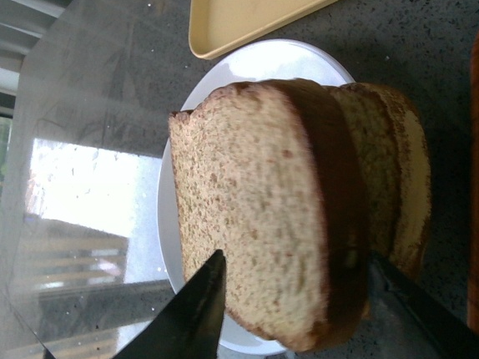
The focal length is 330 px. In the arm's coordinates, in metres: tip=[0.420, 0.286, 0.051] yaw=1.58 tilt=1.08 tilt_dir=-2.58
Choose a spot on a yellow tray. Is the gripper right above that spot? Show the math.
Yellow tray: pixel (232, 12)
Spot straight below the gripper: (309, 261)
Gap right in the picture ≈ -0.116 m
Gap up in the picture ≈ 0.224 m
Picture right, in the arm's axes = (cos(yaw), sin(yaw)) = (cos(1.58), sin(1.58)) = (-0.009, 1.000)
Picture up, in the arm's axes = (-sin(yaw), cos(yaw)) = (-1.000, -0.009)
Move = gap right × picture right + gap up × picture up = -0.116 × (-0.009, 1.000) + 0.224 × (-1.000, -0.009) = (-0.223, -0.118) m
Target = tip + move = (0.420, 0.286) + (-0.223, -0.118) = (0.197, 0.168) m
Length of the move = √((-0.223)² + (-0.118)²) = 0.252 m
Lined up (within 0.02 m)? 0.252 ≥ 0.02, so no
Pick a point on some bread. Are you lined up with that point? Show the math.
Bread: pixel (271, 193)
Spot straight below the gripper: (309, 261)
Gap right in the picture ≈ -0.013 m
Gap up in the picture ≈ 0.024 m
Picture right, in the arm's axes = (cos(yaw), sin(yaw)) = (cos(1.58), sin(1.58)) = (-0.009, 1.000)
Picture up, in the arm's axes = (-sin(yaw), cos(yaw)) = (-1.000, -0.009)
Move = gap right × picture right + gap up × picture up = -0.013 × (-0.009, 1.000) + 0.024 × (-1.000, -0.009) = (-0.024, -0.013) m
Target = tip + move = (0.420, 0.286) + (-0.024, -0.013) = (0.396, 0.273) m
Length of the move = √((-0.024)² + (-0.013)²) = 0.027 m
Lined up (within 0.02 m)? 0.027 ≥ 0.02, so no
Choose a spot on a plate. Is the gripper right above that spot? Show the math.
Plate: pixel (282, 59)
Spot straight below the gripper: (309, 261)
Gap right in the picture ≈ -0.052 m
Gap up in the picture ≈ 0.133 m
Picture right, in the arm's axes = (cos(yaw), sin(yaw)) = (cos(1.58), sin(1.58)) = (-0.009, 1.000)
Picture up, in the arm's axes = (-sin(yaw), cos(yaw)) = (-1.000, -0.009)
Move = gap right × picture right + gap up × picture up = -0.052 × (-0.009, 1.000) + 0.133 × (-1.000, -0.009) = (-0.133, -0.053) m
Target = tip + move = (0.420, 0.286) + (-0.133, -0.053) = (0.287, 0.233) m
Length of the move = √((-0.133)² + (-0.053)²) = 0.143 m
Lined up (within 0.02 m)? 0.143 ≥ 0.02, so no
